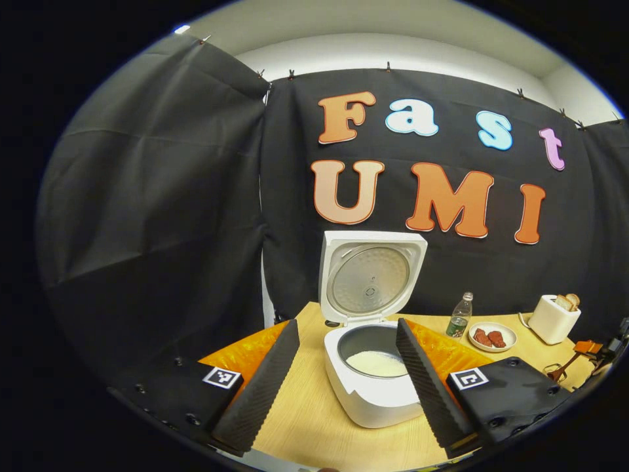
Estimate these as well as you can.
Identify whichever of pixel (491,197) and pixel (407,351) lies farther from the camera.
a: pixel (407,351) b: pixel (491,197)
-> b
Need the closer of pixel (490,191) and pixel (424,357) to the camera.
a: pixel (424,357) b: pixel (490,191)
-> a
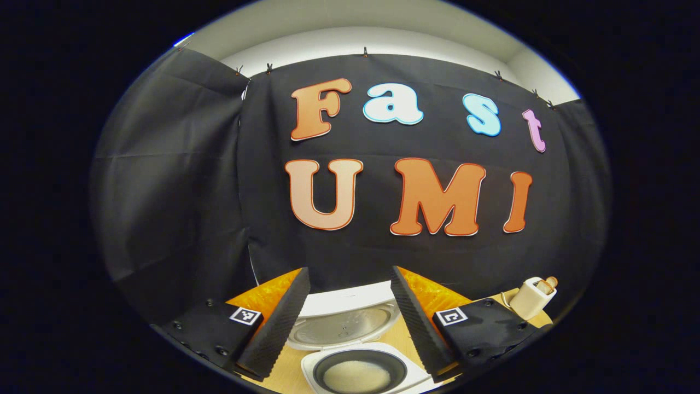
Identify whichever of pixel (292,293) and pixel (278,150) lies farther from the camera.
a: pixel (278,150) b: pixel (292,293)
-> a
Need the closer of pixel (394,285) and pixel (323,169) to the camera.
a: pixel (394,285) b: pixel (323,169)
-> a
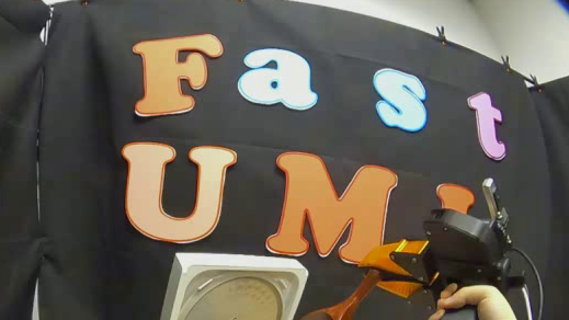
Identify whichever of pixel (2,240) and pixel (75,261) lies farther from the camera.
a: pixel (75,261) b: pixel (2,240)
-> a
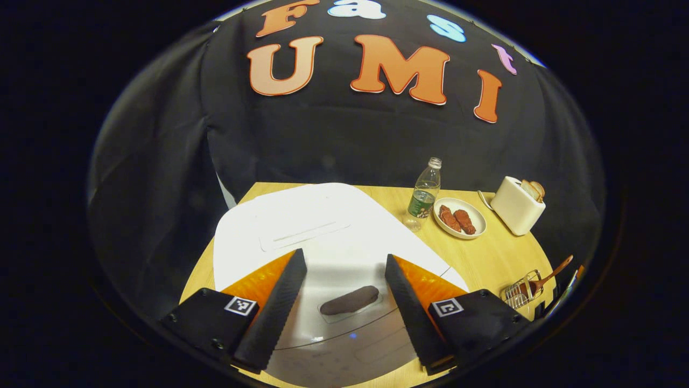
Identify whichever of pixel (448,165) and the bottle @ (422,194) lies farther from the camera.
a: the bottle @ (422,194) b: pixel (448,165)
-> b
